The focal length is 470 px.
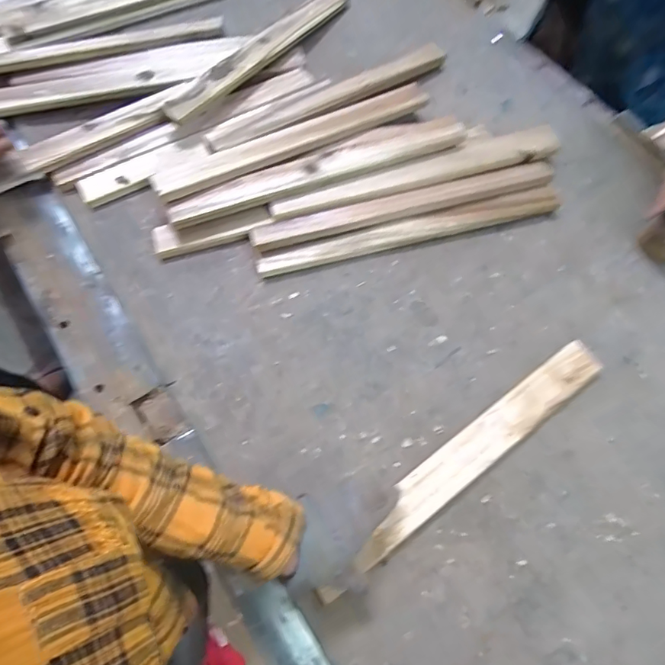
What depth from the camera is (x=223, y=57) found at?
78.7 cm

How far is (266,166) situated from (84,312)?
33.0 centimetres

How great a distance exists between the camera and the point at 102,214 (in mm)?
710

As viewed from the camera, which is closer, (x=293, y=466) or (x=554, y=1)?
(x=293, y=466)

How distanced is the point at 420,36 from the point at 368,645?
978 mm

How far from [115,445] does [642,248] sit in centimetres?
74.4

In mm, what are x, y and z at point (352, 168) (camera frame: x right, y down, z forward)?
(30, -244, 697)

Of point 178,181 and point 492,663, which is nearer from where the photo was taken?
point 492,663

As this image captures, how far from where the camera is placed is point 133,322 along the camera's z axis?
64.2 cm

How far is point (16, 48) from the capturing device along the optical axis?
800 mm

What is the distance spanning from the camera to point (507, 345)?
638 millimetres

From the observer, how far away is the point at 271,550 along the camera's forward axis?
402mm

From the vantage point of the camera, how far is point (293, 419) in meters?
0.595

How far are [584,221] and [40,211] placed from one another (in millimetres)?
826

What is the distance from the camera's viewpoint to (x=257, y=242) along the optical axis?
0.655 meters

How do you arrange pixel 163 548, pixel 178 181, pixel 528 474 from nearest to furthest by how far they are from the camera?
pixel 163 548 < pixel 528 474 < pixel 178 181

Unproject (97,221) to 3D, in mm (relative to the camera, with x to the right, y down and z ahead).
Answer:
(-354, -167, 707)

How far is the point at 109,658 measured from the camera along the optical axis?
19.8 centimetres

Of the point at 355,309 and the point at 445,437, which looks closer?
the point at 445,437

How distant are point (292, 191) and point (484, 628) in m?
0.600

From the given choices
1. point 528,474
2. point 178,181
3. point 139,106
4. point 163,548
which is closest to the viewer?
point 163,548

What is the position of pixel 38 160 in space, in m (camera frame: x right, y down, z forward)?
(-0.440, -0.257, 0.703)

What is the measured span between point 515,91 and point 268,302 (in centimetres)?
57.8
